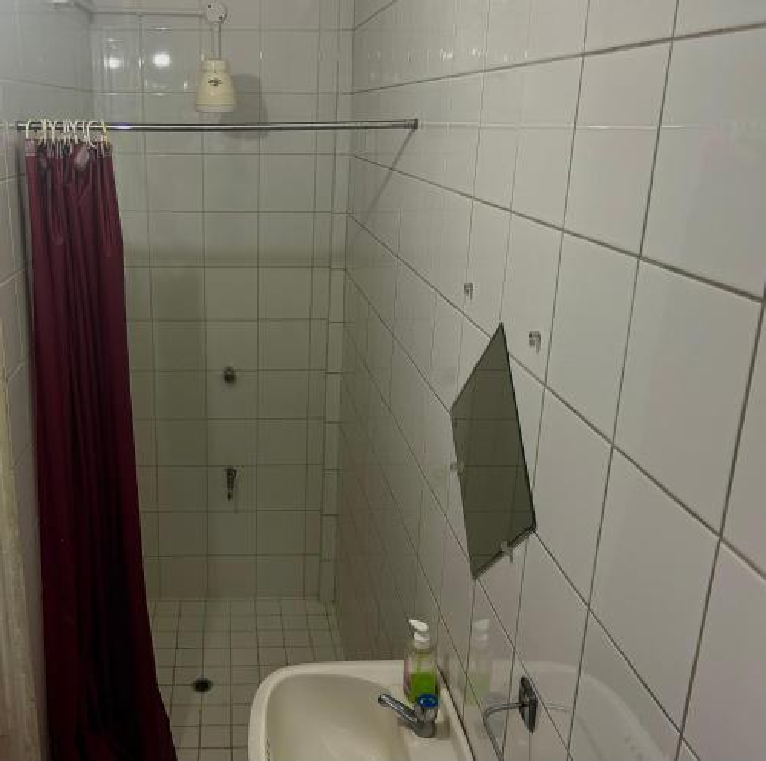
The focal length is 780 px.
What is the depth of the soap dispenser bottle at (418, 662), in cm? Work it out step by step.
Edges: (420, 620), (420, 704)
Physical size ~ 15.8 cm
Size in the image = 704 - 620 = 84 px
Depth = focal length * physical size / size in the image = 780 * 15.8 / 84 = 146.7 cm
